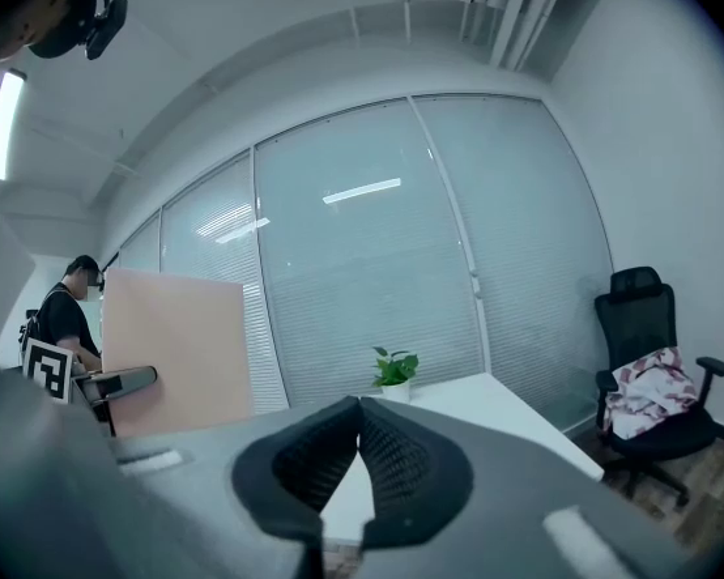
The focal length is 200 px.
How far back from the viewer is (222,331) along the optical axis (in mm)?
322

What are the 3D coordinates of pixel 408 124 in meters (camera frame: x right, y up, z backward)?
(0.278, 0.993, -0.987)

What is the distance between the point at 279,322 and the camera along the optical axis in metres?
1.017

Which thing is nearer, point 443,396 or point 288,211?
point 443,396

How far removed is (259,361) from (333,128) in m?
1.490

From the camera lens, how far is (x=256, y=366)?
1.021m

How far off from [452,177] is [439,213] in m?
0.240

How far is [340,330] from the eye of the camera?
0.964m

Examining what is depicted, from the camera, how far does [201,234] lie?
3.789 ft

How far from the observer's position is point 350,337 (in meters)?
0.953

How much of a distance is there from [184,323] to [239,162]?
1441mm

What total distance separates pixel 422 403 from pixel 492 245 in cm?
81.1

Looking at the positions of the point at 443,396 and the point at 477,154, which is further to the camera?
the point at 477,154

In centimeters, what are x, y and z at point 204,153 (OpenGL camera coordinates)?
(-132.0, 117.3, -122.3)

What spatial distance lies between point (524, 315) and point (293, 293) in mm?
1213

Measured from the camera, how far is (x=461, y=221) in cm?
90.7

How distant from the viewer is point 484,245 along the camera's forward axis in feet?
2.918

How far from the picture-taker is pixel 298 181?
105.6 cm

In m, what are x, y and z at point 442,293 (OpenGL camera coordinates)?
(0.384, -0.016, -0.904)

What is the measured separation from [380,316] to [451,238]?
1.706 ft

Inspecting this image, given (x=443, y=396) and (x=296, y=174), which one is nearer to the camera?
(x=443, y=396)
